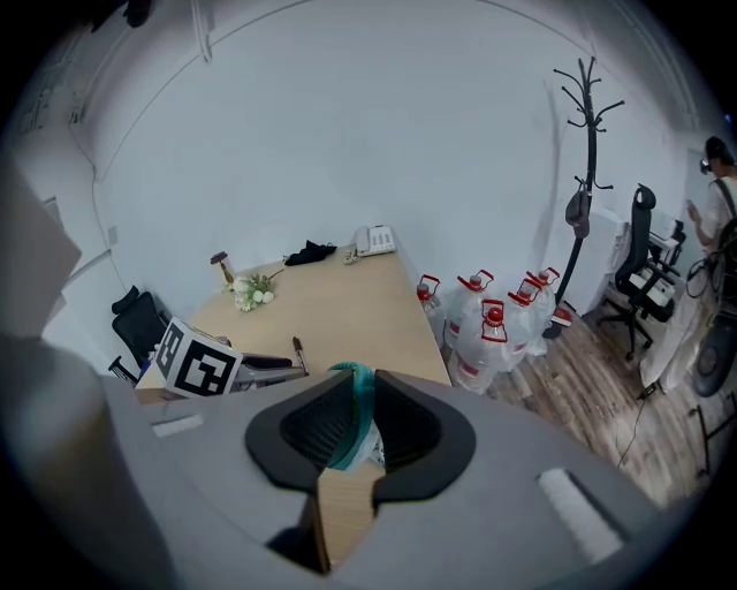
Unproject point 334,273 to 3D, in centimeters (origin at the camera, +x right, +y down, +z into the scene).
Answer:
(-12.9, -5.8, 65.3)

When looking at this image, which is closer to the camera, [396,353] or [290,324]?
[396,353]

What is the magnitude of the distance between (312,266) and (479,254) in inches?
36.02

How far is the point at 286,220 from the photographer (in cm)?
80.8

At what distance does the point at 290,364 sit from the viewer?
0.275 m

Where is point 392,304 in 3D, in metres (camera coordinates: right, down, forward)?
(0.061, 0.041, 0.446)

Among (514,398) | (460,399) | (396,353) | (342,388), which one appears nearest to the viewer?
(460,399)

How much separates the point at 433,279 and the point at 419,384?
0.889 metres

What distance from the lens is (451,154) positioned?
64.8 cm

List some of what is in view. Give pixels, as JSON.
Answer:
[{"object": "coat stand", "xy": [592, 150]}]

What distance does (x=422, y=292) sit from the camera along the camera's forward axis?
873 mm

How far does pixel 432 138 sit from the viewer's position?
2.018 ft

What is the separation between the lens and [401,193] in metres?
0.751

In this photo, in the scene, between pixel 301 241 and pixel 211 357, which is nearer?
pixel 211 357

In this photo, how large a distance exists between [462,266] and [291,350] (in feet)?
3.177

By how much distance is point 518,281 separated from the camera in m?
1.008

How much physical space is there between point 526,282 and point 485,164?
0.641 meters

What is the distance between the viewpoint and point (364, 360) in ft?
1.060
